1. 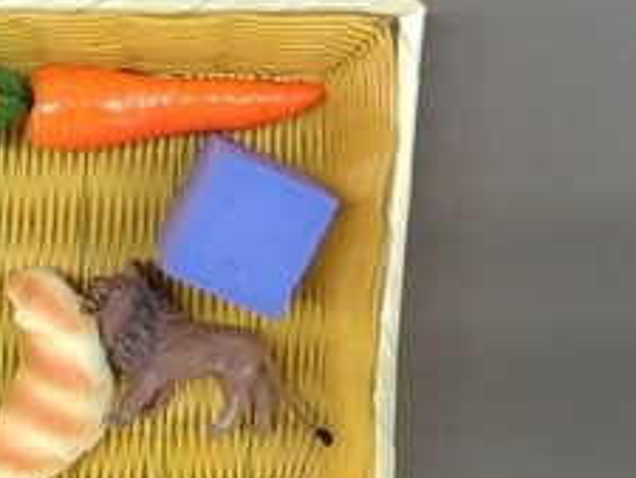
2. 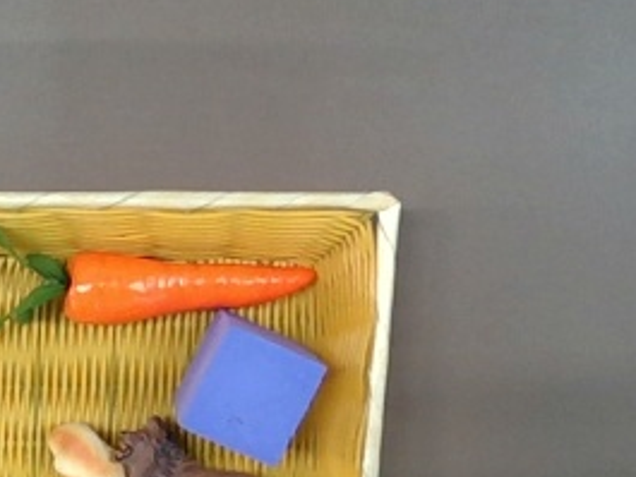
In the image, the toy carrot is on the left.
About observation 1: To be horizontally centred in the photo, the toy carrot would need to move right.
